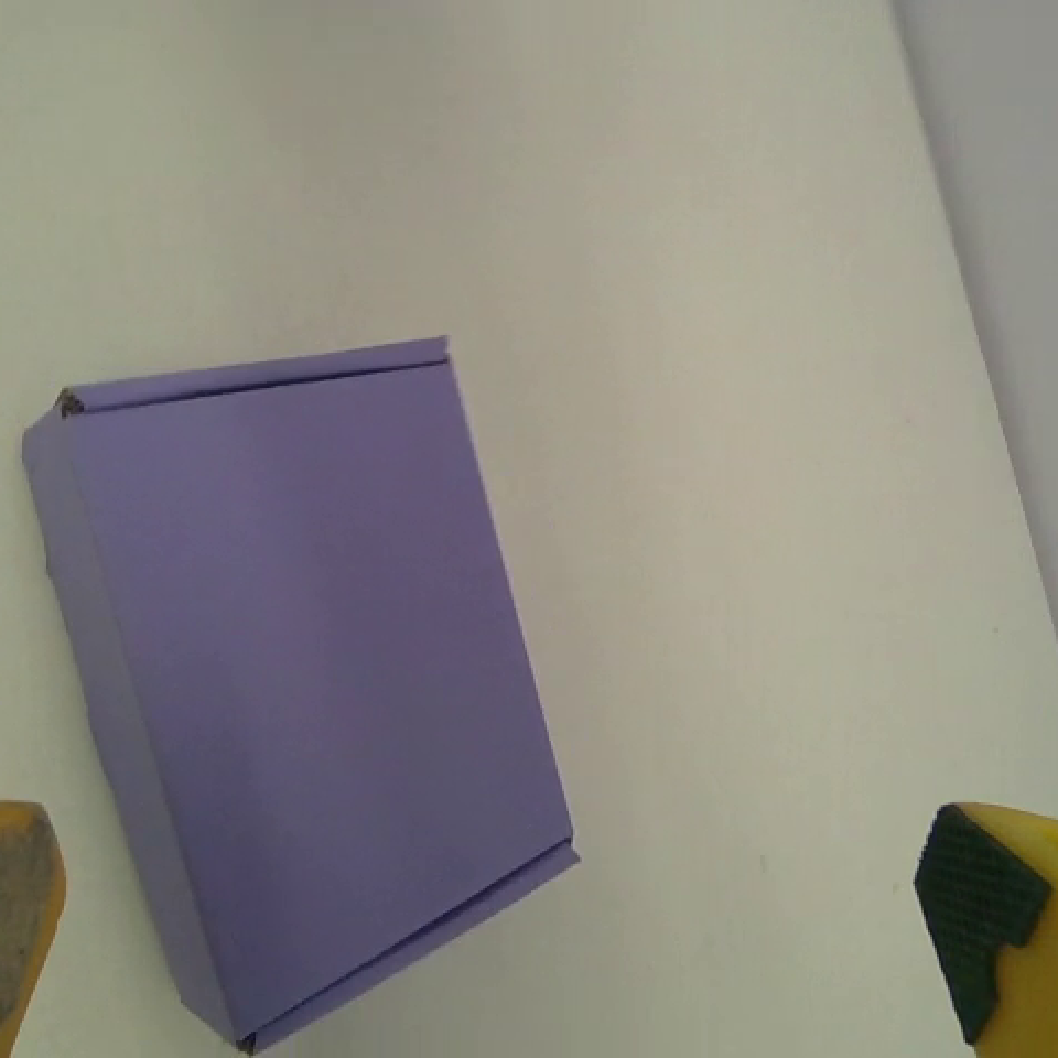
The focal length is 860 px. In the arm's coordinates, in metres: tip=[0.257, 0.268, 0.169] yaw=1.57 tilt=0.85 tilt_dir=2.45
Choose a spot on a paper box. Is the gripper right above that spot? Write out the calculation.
Paper box: at (303, 684)
Going straight down, the gripper lands at: (185, 767)
Offset right in the picture ≈ 0.027 m
Offset up in the picture ≈ 0.017 m
Picture right, in the arm's axes = (cos(yaw), sin(yaw)) = (cos(1.57), sin(1.57)) = (0.001, 1.000)
Picture up, in the arm's axes = (-sin(yaw), cos(yaw)) = (-1.000, 0.001)
Move = offset right * picture right + offset up * picture up = 0.027 * (0.001, 1.000) + 0.017 * (-1.000, 0.001) = (-0.017, 0.027) m
Target = tip + move = (0.257, 0.268) + (-0.017, 0.027) = (0.240, 0.295) m
Length of the move = sqrt((-0.017)^2 + 0.027^2) = 0.032 m
Lined up (within 0.02 m)? 0.032 >= 0.02, so no
